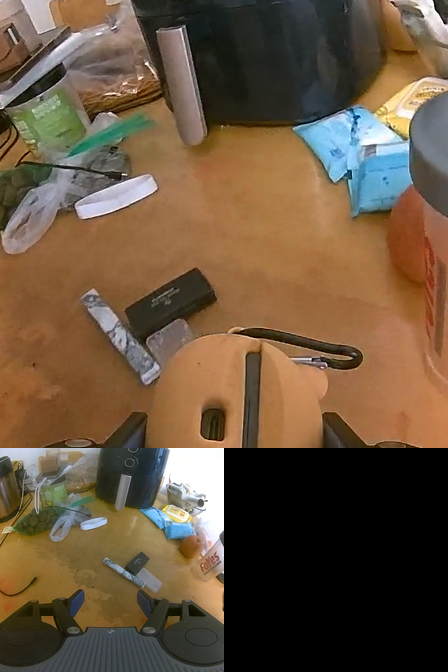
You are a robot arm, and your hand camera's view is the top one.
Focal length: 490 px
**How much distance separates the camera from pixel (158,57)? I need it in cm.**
56.0 centimeters

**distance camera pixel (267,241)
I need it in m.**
0.424 meters

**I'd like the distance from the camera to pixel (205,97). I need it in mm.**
568 millimeters

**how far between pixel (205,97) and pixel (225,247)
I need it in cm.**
21.6 centimeters

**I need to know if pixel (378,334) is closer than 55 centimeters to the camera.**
yep

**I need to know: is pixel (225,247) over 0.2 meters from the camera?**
yep

